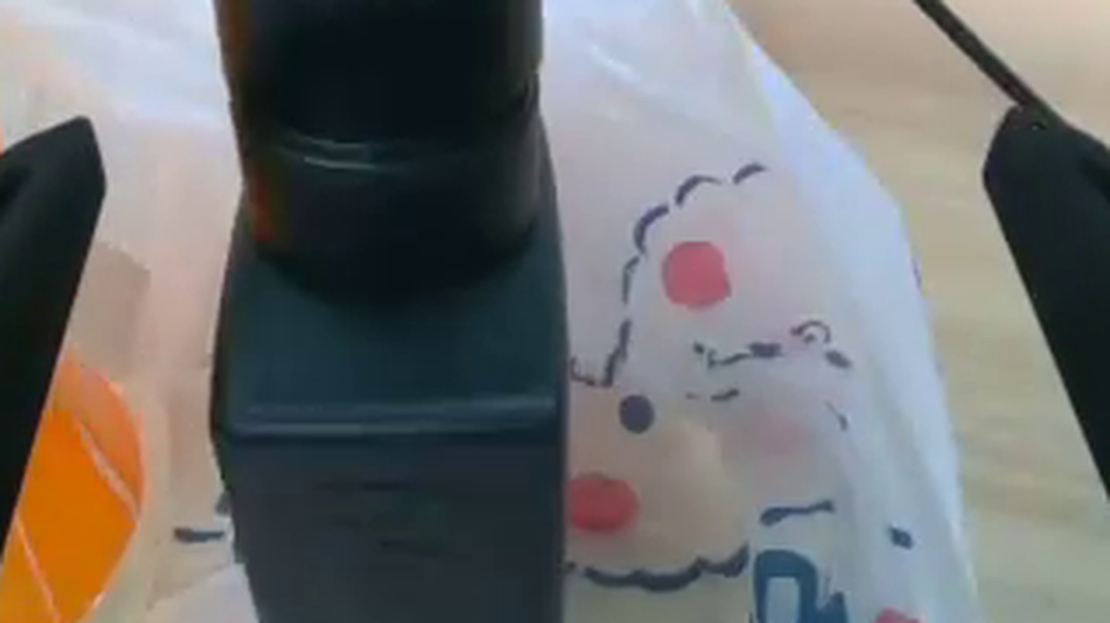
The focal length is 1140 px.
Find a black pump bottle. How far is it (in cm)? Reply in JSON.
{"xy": [390, 323], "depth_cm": 11.5}
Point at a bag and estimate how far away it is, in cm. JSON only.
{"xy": [709, 264], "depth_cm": 16.8}
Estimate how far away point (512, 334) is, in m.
0.11
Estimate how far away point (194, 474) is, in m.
0.22
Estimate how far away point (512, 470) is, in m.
0.11
